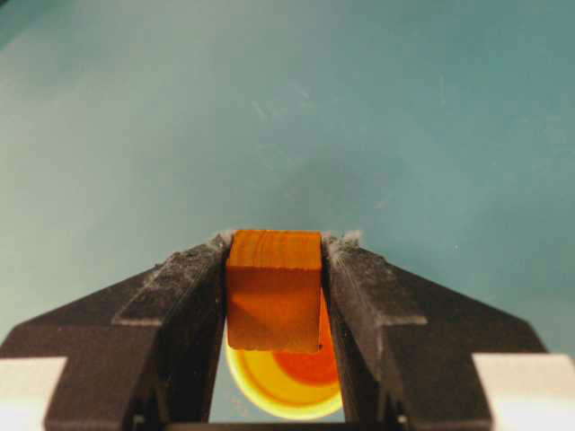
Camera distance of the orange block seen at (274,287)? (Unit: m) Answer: About 0.132 metres.
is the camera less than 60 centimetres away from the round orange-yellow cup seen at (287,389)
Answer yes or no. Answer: Yes.
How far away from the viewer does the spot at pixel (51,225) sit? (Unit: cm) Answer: About 31.2 centimetres.
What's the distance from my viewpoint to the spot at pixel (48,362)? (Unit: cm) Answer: About 8.0 centimetres.
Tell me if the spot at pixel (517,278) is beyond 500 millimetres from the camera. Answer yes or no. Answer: No.
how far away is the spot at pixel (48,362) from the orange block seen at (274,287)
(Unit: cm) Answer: About 6.0 centimetres.
